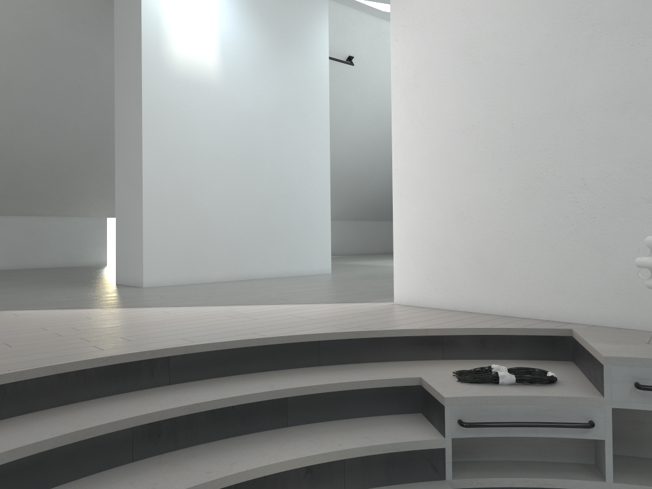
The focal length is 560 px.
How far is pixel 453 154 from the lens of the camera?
3.82 metres

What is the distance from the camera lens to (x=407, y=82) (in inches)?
162

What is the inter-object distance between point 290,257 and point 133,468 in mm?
5077

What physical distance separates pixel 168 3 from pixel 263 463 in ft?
17.5

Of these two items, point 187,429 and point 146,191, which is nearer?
point 187,429

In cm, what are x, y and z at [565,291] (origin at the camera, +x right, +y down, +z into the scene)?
(138, 37, 325)

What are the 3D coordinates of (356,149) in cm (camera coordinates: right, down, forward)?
(66, -172, 1240)

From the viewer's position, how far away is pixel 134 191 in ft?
19.6

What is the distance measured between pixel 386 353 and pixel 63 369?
1.59 meters

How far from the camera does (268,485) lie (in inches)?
83.6

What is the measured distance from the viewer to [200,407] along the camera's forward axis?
2.34 meters

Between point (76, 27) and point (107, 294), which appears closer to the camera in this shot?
point (107, 294)

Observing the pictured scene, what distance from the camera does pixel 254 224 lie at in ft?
22.2

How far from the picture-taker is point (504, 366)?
2.92m

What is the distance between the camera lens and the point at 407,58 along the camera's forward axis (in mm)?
4106

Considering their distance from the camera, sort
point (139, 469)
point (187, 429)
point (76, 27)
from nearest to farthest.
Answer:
1. point (139, 469)
2. point (187, 429)
3. point (76, 27)

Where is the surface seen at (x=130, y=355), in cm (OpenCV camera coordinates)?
(-87, 57, 251)

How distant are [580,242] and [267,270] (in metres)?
4.31

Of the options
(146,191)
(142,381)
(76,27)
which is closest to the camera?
(142,381)

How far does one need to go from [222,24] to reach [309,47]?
52.2 inches

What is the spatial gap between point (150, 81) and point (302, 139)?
6.92ft

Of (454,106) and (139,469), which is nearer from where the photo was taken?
(139,469)

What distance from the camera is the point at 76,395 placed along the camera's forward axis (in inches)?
92.7
